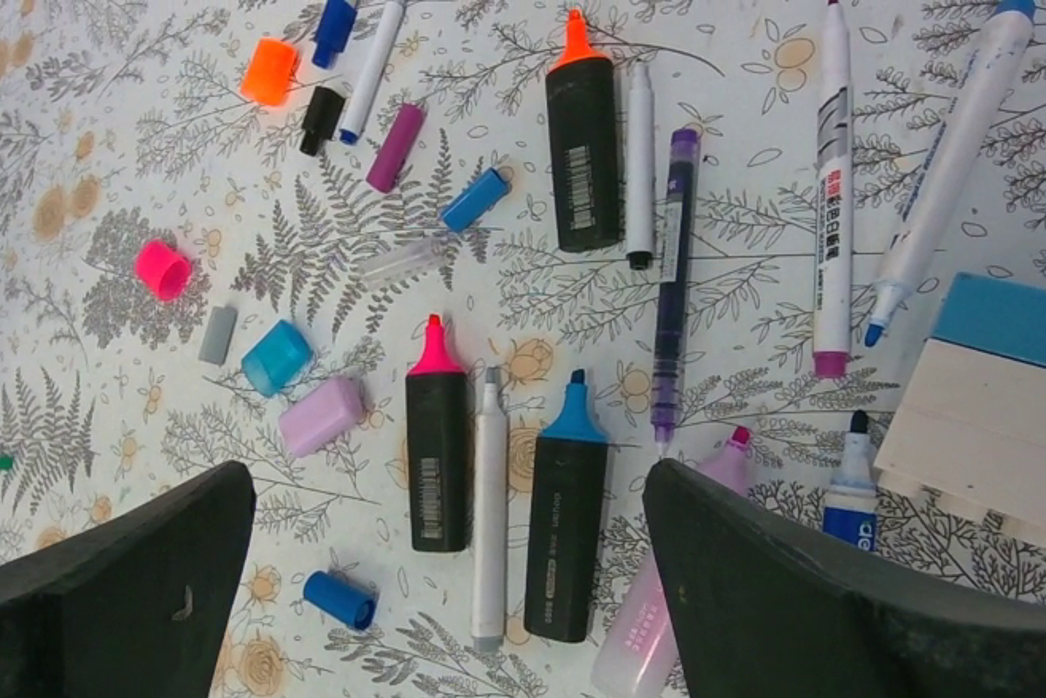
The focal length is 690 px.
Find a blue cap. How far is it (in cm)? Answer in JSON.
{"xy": [348, 603], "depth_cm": 29.5}
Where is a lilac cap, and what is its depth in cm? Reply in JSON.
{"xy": [382, 178], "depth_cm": 32.2}
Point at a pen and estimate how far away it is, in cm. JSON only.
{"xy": [676, 239], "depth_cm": 24.8}
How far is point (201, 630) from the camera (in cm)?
11.8
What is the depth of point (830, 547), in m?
0.094
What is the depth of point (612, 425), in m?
0.261
